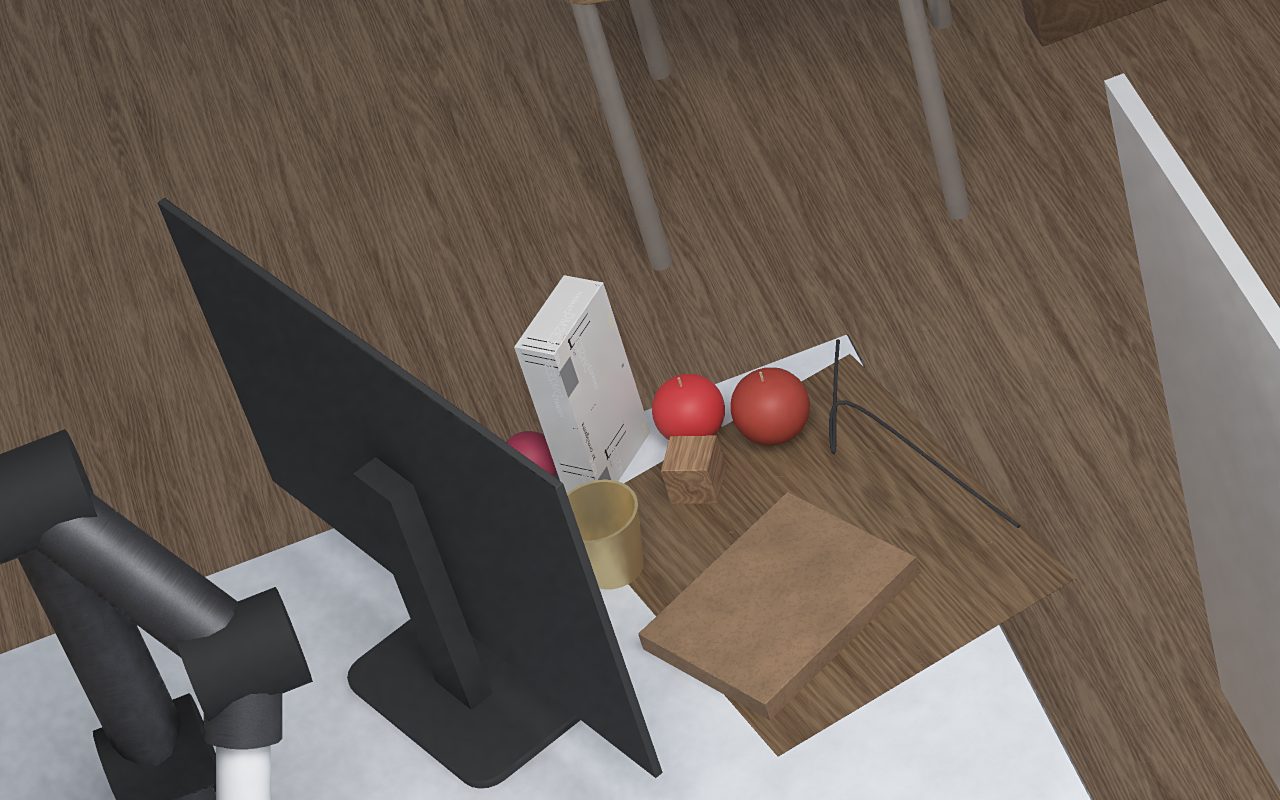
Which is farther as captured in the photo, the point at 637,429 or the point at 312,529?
the point at 312,529

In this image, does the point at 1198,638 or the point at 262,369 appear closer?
the point at 262,369

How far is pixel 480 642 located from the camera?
3.61 m

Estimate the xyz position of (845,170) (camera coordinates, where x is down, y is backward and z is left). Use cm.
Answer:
(-29.2, -505.3, -26.1)

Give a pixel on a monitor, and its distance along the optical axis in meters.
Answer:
(429,522), 3.408 meters

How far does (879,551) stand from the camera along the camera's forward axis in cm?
355.5

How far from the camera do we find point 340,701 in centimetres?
360.8

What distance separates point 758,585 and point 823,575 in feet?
0.20

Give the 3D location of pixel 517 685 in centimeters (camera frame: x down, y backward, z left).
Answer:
(25.6, -355.7, 11.0)

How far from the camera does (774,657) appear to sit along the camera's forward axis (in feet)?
11.46

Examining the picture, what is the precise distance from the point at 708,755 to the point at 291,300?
0.54m

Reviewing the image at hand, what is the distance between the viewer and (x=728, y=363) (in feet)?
15.89

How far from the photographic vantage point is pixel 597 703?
10.961ft

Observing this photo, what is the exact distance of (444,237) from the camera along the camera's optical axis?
513.9 centimetres

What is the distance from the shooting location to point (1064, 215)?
16.068ft

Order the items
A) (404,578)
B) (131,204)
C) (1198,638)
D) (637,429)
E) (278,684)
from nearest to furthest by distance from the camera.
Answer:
(278,684) < (404,578) < (637,429) < (1198,638) < (131,204)

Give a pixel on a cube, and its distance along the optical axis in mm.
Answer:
(693, 469), 3653 mm

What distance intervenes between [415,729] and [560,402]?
0.33 metres

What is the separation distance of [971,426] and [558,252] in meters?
0.67
